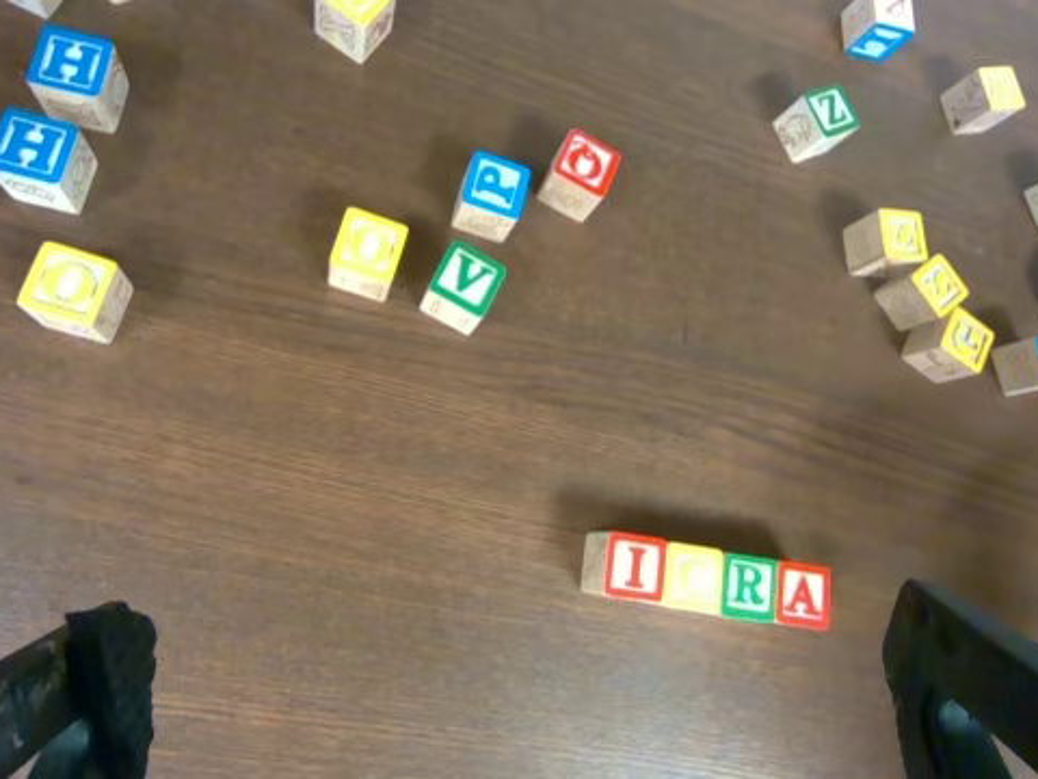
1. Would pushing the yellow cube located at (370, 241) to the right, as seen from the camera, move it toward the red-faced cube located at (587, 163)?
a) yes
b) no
a
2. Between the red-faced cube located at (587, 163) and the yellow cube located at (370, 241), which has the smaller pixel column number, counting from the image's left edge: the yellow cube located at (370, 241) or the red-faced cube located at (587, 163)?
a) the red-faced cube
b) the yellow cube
b
